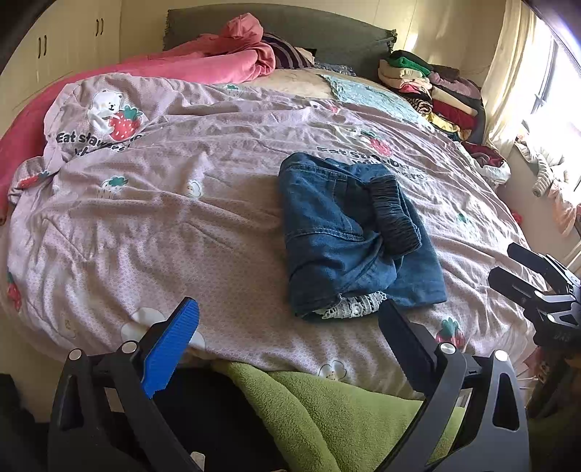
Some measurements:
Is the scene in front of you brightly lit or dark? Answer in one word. Bright
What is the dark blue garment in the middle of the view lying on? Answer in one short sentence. It is lying on a pale bed cover with a floral pattern.
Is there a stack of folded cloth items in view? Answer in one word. Yes
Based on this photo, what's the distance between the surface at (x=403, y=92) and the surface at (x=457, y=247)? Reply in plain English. Looks like 167.8 cm.
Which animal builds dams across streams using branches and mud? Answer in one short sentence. Beavers build dams across streams using branches and mud.
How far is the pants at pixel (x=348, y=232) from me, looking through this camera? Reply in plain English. Maybe 19.8 cm.
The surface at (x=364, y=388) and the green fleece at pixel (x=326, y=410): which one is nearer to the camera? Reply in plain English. I'd say the green fleece at pixel (x=326, y=410).
